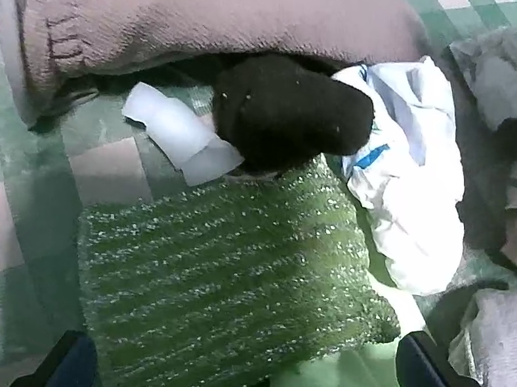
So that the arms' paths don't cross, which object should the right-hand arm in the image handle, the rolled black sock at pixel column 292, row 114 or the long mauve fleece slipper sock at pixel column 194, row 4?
the rolled black sock
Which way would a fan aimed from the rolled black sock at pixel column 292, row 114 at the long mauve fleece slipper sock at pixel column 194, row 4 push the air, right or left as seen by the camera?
left
